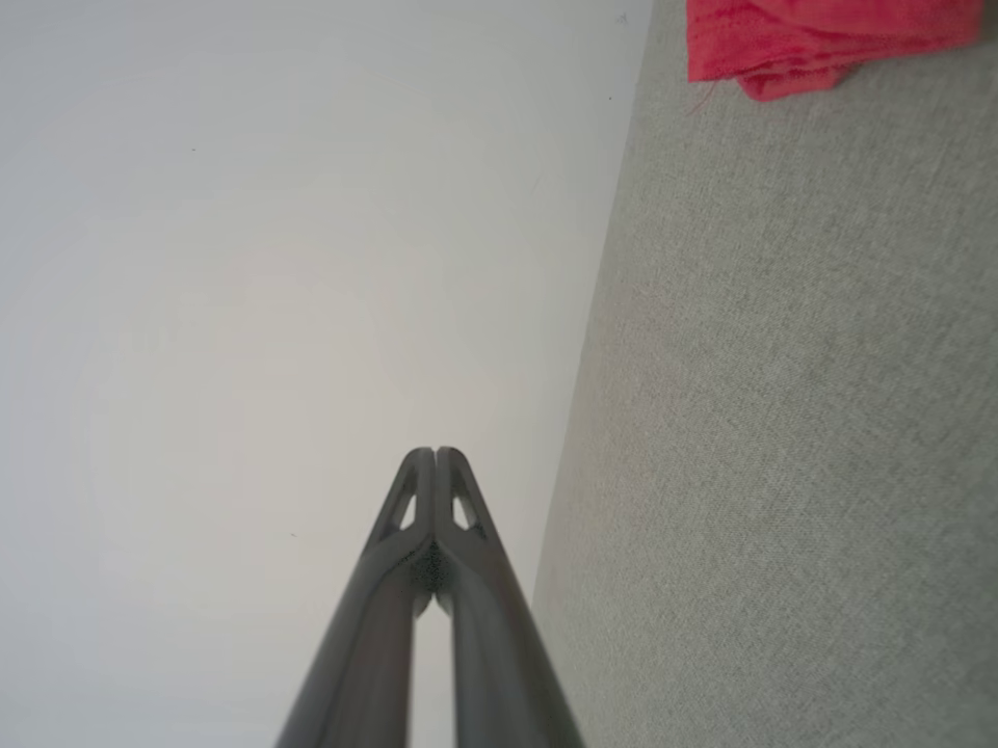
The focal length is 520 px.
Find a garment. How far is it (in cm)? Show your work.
Location: (785, 45)
Endpoints: (688, 50), (939, 50)
Size in the image = 939 - 688 = 251 px
True size ~ 6.9 cm
Depth = focal length * true size / size in the image = 520 * 6.9 / 251 = 14.3 cm
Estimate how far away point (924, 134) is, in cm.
12.5
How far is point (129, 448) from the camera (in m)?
0.597
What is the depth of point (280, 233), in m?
0.524
